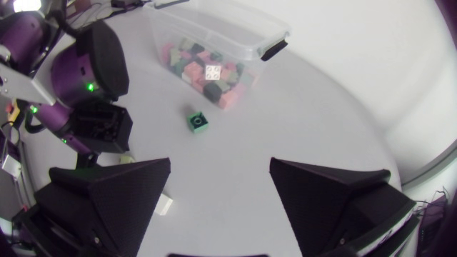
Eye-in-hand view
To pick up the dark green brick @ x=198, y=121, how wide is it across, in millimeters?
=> approx. 35 mm
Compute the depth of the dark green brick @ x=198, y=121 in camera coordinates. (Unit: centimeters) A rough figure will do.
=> approx. 31 cm
